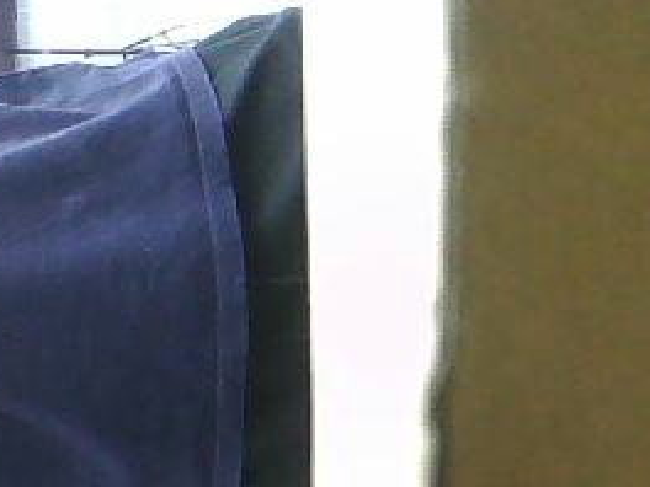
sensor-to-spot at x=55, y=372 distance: 784 millimeters.
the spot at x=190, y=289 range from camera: 803 millimeters.
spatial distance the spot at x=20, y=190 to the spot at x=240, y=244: 147 millimeters.
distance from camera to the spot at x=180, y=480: 825 millimeters.
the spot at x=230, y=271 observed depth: 806 millimeters.
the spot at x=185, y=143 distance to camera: 838 millimeters.
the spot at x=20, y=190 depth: 804 millimeters.
